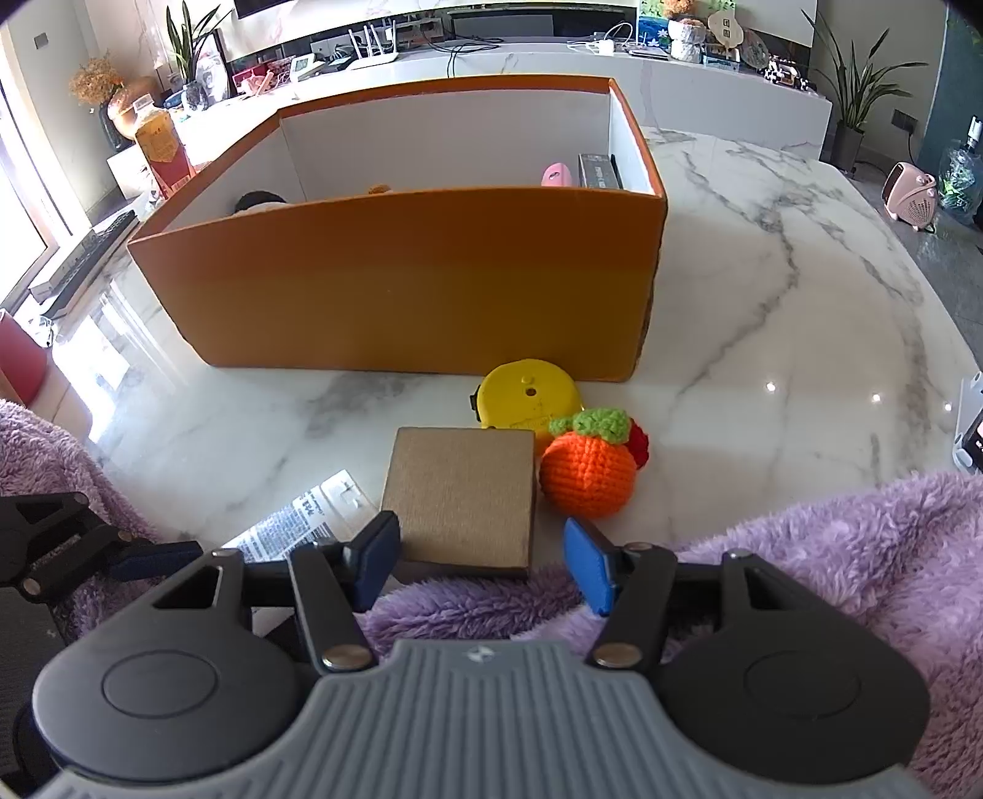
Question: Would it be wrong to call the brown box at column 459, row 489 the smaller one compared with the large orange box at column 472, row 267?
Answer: no

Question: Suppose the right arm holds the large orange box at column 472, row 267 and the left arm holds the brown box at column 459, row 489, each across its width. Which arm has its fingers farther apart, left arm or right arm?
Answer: right arm

